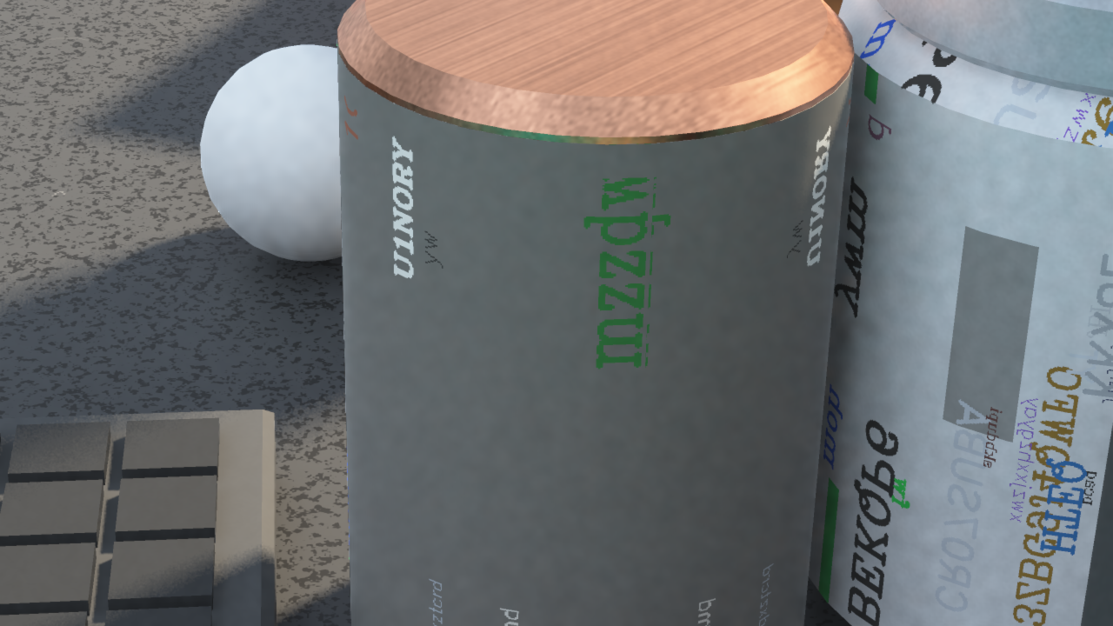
In camera coordinates, the ball near (278, 153) has a depth of 47 cm.
Judging by eye, the point at (354, 502) is 36 cm from the camera.
In camera coordinates, the point at (164, 506) has a depth of 38 cm.
The camera is separated from the point at (769, 209) by 31 cm.
The point at (329, 187) sits 47 cm from the camera.
Between the point at (405, 60) and the point at (335, 502), the more distant from the lens is the point at (335, 502).
The straight-line distance between the ball near (278, 153) and the point at (405, 60) is 16 cm.
